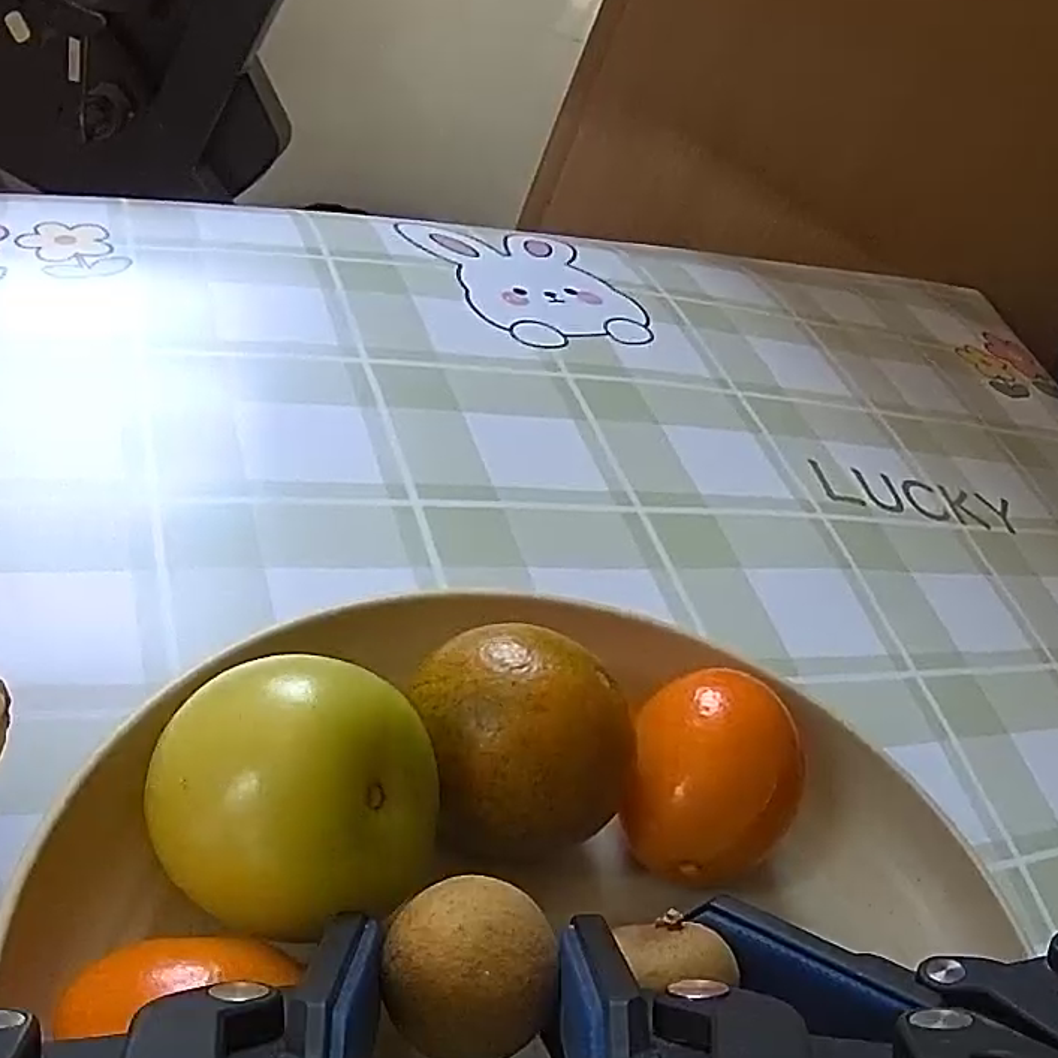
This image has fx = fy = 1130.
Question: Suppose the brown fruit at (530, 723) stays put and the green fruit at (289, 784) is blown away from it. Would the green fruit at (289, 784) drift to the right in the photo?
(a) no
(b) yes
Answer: a

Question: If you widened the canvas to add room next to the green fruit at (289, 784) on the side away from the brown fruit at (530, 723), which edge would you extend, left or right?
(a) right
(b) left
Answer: b

